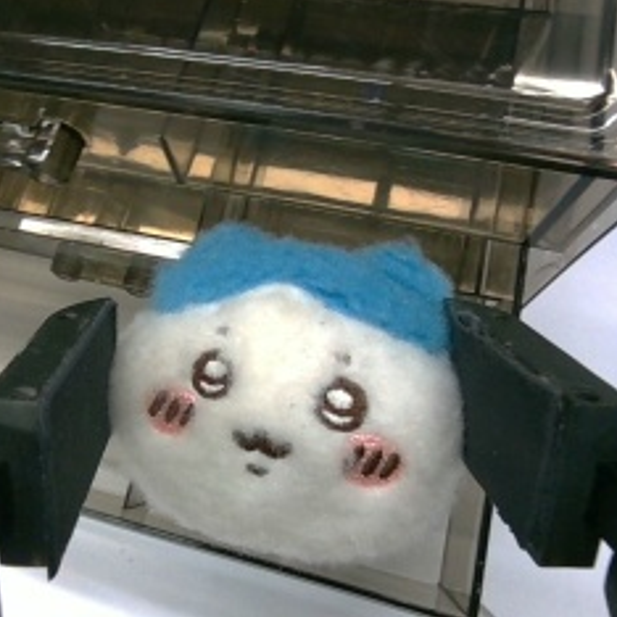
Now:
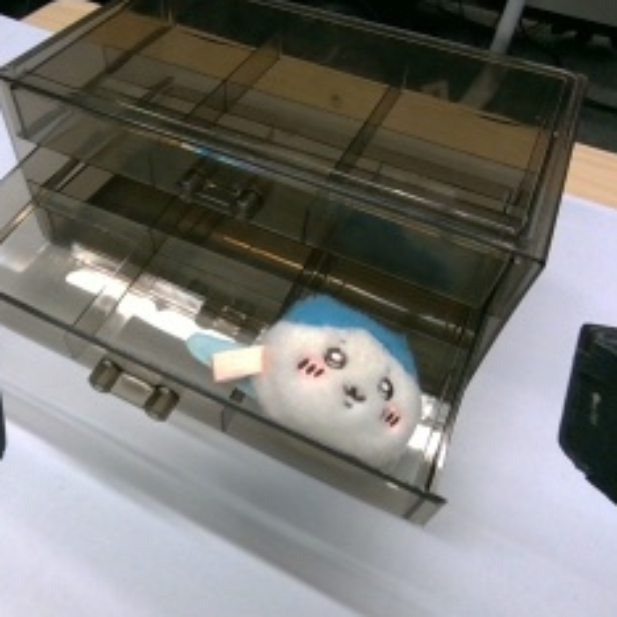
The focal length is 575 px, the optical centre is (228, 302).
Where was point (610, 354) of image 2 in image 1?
on the gripper
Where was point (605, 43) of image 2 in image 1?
out of view
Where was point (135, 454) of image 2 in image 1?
hidden
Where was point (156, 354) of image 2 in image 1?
hidden
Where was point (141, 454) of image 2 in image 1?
hidden
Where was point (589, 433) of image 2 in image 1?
on the gripper
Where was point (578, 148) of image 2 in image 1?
out of view
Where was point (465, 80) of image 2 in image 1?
out of view
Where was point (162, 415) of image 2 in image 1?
hidden
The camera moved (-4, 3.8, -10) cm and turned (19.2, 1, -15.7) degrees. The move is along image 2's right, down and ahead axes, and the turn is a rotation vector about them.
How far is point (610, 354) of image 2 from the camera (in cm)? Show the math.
Same point in image 1: it moves with the camera, so can't triangulate
Depth ≈ 7.9 cm
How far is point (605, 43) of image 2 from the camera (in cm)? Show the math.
Same point in image 1: out of view, so can't triangulate
Depth ≈ 172.7 cm
